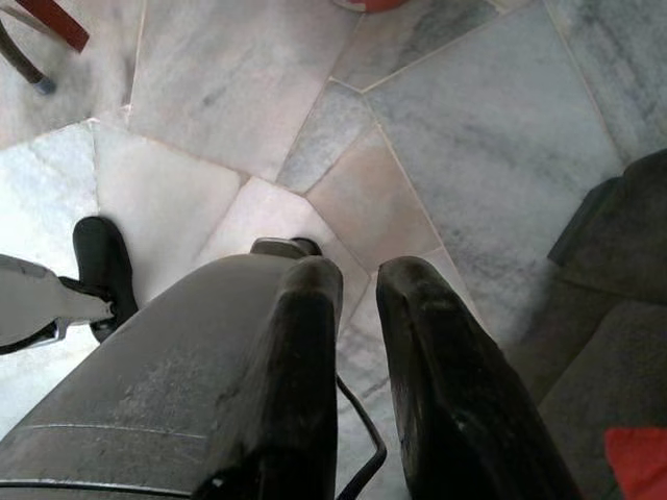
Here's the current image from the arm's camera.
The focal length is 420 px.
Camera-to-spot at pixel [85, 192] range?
0.623 meters.
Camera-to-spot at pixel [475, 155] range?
0.620 meters.
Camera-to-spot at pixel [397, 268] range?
0.089 meters.
